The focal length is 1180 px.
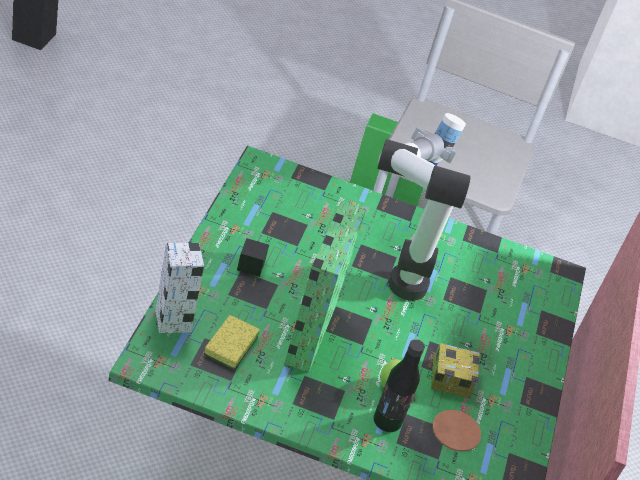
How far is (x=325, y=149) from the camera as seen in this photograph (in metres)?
4.392

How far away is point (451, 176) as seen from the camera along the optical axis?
2366mm

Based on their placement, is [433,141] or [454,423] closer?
[454,423]

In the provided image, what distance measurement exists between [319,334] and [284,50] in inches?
103.65

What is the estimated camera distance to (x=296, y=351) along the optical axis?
240.9 centimetres

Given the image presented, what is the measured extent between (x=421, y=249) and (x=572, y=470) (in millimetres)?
555

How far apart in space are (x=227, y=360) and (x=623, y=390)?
77.7cm

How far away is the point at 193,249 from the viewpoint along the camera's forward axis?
7.702 ft

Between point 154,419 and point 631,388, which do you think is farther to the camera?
point 154,419

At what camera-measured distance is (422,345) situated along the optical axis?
2.240 metres

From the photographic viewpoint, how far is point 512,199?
3.652 meters

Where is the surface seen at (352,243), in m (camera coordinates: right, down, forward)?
(0.064, 0.007, 2.342)

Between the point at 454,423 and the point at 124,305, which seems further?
the point at 124,305

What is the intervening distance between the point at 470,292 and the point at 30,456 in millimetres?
1292

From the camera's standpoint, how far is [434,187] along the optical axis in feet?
7.748

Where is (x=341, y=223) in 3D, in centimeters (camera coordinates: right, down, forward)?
(4.3, -3.3, 235.5)

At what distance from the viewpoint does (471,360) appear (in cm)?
248.6

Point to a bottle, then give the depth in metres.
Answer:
(399,389), 2.282 metres
